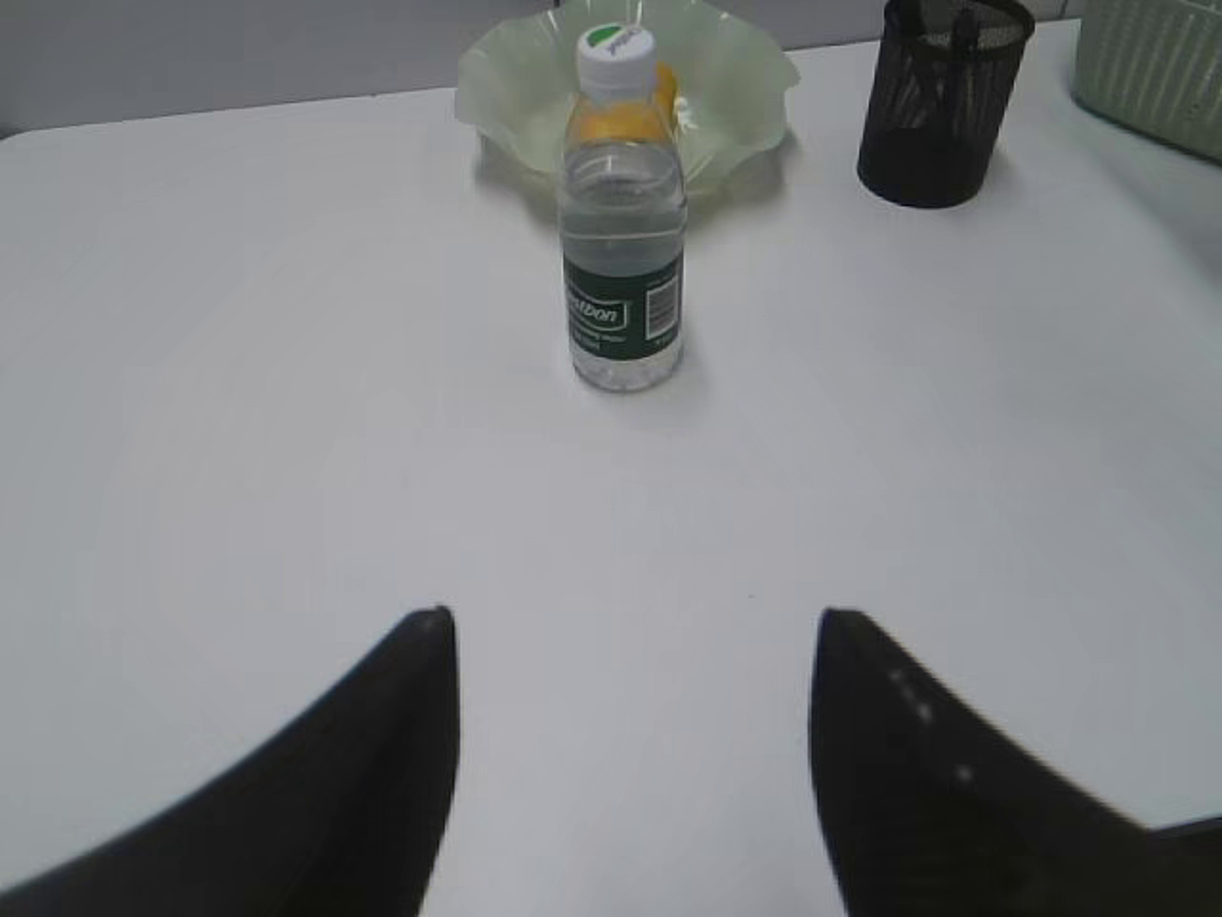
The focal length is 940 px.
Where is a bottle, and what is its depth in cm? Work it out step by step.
Location: (621, 172)
Endpoints: (561, 211), (687, 204)
Size in pixels = √((687 - 561)² + (211 - 204)²) = 126 px
Real size ≈ 5.5 cm
Distance from the camera = focal length · real size / size in pixels = 940 · 5.5 / 126 = 41.0 cm
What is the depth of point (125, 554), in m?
0.418
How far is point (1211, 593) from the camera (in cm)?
39.8
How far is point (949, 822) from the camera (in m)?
0.075
